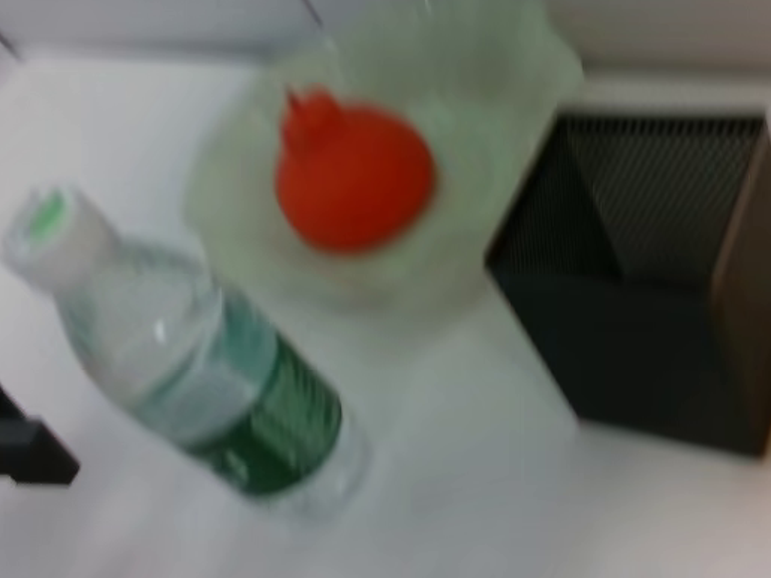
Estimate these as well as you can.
* **the bottle at (175,346) width across:** 5.5 cm
* **measured distance the fruit plate at (475,66) to the bottle at (175,346):** 26.2 cm
